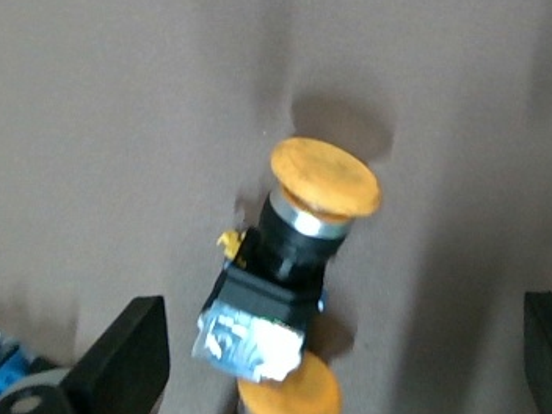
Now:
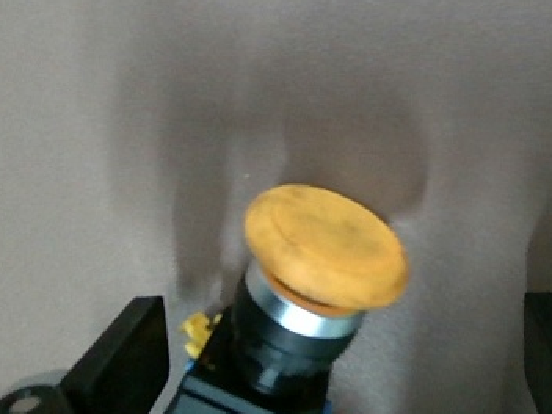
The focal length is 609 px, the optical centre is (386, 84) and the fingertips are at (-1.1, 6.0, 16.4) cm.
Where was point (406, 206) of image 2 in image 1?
[380, 154]
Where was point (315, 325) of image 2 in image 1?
[319, 228]
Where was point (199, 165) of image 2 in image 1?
[231, 125]
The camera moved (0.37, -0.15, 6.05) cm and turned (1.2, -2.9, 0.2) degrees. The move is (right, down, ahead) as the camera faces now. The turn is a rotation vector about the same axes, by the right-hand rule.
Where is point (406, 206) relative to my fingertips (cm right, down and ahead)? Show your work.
In image 1: (380, 154)
Lens distortion: small
Corrected for the turn = (380, 154) rotated by (-1.2, 2.9, -0.2) degrees = (411, 167)
Parallax in y = 167 - 206 = -39 px
Pixels from centre = 167 - 84 = 83 px
Depth = (focal length · move down - pixels from centre · move ahead) / parallax = (609 · (-0.15) - 83 · 6.05) / (-39) = (-91.35 - 502.15) / (-39) = -593.5 / (-39) = 15.2 cm
Right of the camera = (x - centre x) · depth / focal length = (406 - 386) · 15.2 / 609 = 0.5 cm
Down from the camera = (y - centre y) · depth / focal length = (206 - 84) · 15.2 / 609 = 3.0 cm
Offset = (right, down, depth) - fingertips = (0.5, 3.0, 15.2) - (-1.1, 6.0, 16.4) = (1.6, -3.0, -1.2) cm
Between the fingers? no
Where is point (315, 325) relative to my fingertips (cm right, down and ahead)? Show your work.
In image 1: (319, 228)
Lens distortion: small
Corrected for the turn = (319, 228) rotated by (-1.2, 2.9, -0.2) degrees = (350, 241)
Parallax in y = 241 - 325 = -84 px
Pixels from centre = 241 - 84 = 157 px
Depth = (focal length · move down - pixels from centre · move ahead) / parallax = (609 · (-0.15) - 157 · 6.05) / (-84) = (-91.35 - 949.85) / (-84) = -1041.2 / (-84) = 12.4 cm
Right of the camera = (x - centre x) · depth / focal length = (315 - 386) · 12.4 / 609 = -1.4 cm
Down from the camera = (y - centre y) · depth / focal length = (325 - 84) · 12.4 / 609 = 4.9 cm
Offset = (right, down, depth) - fingertips = (-1.4, 4.9, 12.4) - (-1.1, 6.0, 16.4) = (-0.3, -1.1, -4.0) cm
Between the fingers? maybe
